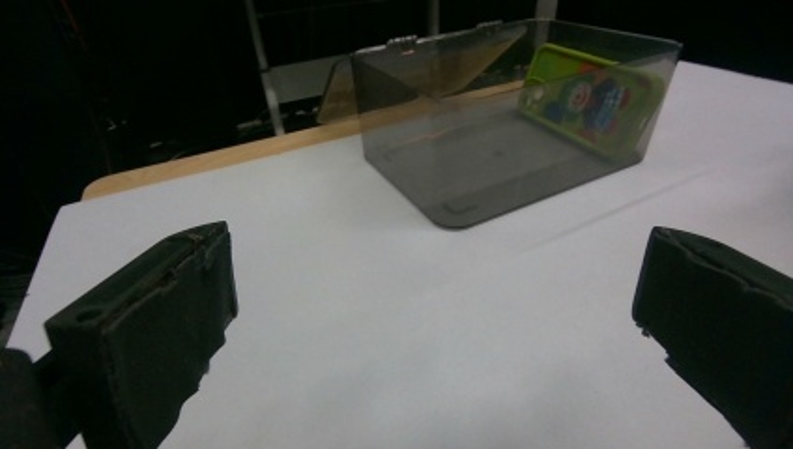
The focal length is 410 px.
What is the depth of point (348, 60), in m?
0.378
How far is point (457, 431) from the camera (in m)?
0.184
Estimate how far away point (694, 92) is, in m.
0.498
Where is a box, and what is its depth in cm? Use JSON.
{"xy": [507, 107], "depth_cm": 26.3}
